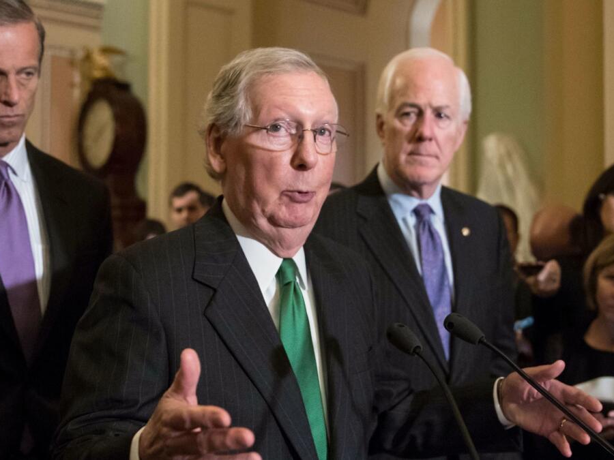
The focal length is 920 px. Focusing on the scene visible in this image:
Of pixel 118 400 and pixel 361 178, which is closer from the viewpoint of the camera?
pixel 118 400

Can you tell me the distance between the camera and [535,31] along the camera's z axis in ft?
17.9

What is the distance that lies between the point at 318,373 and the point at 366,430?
18 centimetres

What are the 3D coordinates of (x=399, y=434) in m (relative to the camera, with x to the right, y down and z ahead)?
(0.19, 0.43, 1.92)

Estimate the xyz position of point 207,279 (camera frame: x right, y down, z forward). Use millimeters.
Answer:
(-180, 90, 1666)

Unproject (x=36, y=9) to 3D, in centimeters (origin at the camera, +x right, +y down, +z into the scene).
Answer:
(-230, -188, 788)

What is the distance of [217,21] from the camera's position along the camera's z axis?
291 inches

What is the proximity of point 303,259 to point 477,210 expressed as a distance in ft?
3.02

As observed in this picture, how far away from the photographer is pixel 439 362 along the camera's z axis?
7.63 ft

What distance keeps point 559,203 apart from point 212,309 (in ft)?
9.26

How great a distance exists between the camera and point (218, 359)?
5.33 feet

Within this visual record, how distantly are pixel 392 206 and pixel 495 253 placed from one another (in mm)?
322

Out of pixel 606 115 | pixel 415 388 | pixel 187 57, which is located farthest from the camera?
pixel 187 57

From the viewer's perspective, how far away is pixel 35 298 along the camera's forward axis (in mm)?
2085

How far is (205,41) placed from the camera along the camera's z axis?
736cm

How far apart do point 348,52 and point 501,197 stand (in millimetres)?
2408

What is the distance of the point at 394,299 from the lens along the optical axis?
2344 millimetres

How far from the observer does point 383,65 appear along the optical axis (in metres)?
7.43

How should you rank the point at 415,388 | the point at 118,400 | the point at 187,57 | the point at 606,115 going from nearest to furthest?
the point at 118,400 → the point at 415,388 → the point at 606,115 → the point at 187,57

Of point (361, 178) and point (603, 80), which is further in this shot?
point (361, 178)

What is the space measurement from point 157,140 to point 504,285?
17.1ft

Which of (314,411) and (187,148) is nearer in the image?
(314,411)

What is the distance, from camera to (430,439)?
1.91 metres
